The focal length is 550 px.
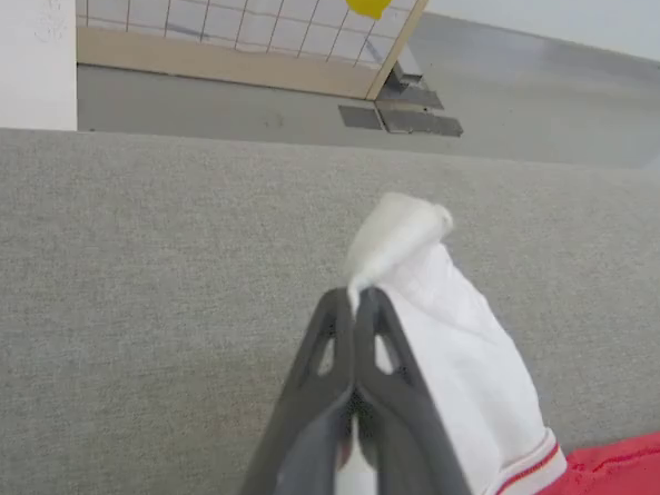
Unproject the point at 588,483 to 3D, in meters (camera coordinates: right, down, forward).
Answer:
(0.123, 0.113, 0.253)

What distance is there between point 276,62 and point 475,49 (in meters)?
0.563

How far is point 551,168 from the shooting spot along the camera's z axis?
1.450 ft

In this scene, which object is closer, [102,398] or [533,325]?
[102,398]

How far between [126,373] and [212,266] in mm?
65

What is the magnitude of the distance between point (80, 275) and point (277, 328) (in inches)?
3.48

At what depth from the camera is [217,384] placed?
0.225m

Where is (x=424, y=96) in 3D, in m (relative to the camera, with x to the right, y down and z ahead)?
(0.179, -0.289, 1.046)

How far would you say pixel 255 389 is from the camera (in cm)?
22.9

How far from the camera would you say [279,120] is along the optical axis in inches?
34.39

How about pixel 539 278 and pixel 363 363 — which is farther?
pixel 539 278

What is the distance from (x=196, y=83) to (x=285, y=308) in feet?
2.249

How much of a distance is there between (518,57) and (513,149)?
1.113ft

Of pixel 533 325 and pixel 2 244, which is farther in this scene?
pixel 533 325

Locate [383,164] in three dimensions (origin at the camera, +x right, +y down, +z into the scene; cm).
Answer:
(3.5, -5.6, 36.4)

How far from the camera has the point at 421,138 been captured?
969 mm

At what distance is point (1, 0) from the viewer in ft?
1.985

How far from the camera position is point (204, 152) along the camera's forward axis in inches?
12.27

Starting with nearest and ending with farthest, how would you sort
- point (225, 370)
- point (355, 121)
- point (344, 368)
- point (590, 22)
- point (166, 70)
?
point (344, 368)
point (225, 370)
point (166, 70)
point (355, 121)
point (590, 22)

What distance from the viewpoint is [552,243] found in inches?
14.23

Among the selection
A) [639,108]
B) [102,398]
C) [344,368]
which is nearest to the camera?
[344,368]

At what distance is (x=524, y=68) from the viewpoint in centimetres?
125.2

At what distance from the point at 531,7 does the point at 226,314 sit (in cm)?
112.3
